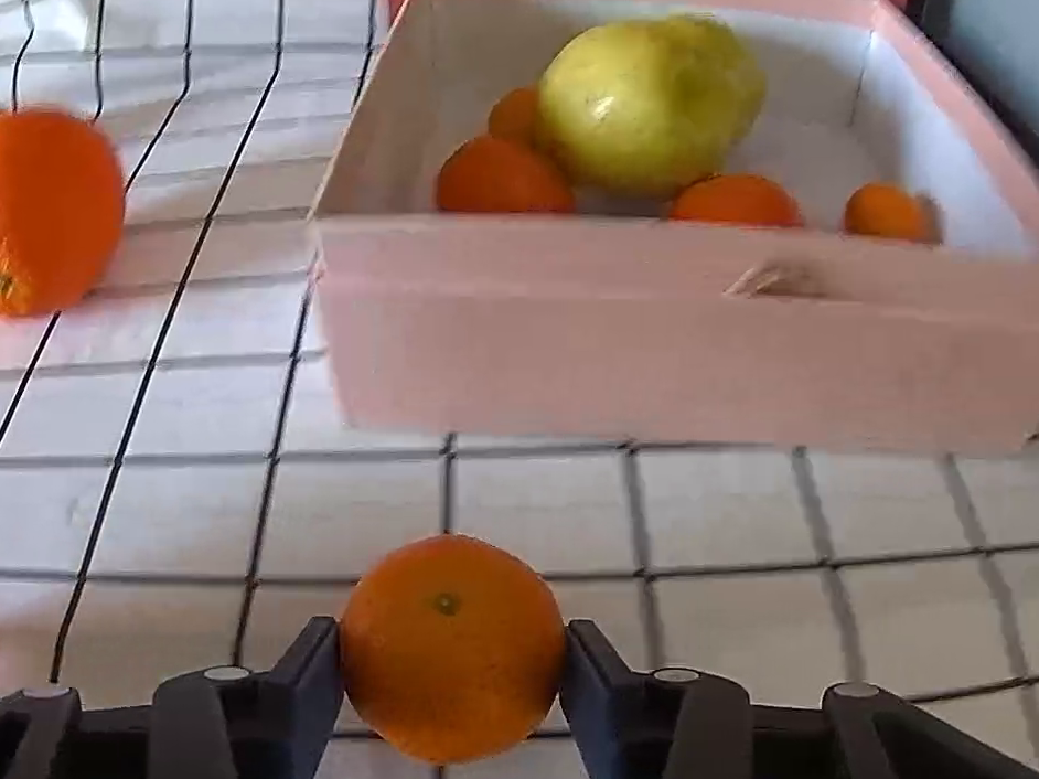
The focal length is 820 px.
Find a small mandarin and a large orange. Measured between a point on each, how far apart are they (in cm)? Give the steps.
Small mandarin: pixel (491, 174), depth ≈ 24.1 cm
Large orange: pixel (453, 637), depth ≈ 11.7 cm
Offset across the image ≈ 11.0 cm
Depth offset = 24.1 - 11.7 = 12.4 cm
Straight-line distance = √(offset across the image² + depth offset²) = √(11.0² + 12.4²) = 16.6 cm
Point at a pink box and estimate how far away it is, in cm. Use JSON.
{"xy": [595, 323], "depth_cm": 18.6}
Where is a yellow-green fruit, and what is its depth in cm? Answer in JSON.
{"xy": [644, 104], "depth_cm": 22.2}
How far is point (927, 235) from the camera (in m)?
0.240
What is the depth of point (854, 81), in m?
0.303
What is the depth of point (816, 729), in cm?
7.9
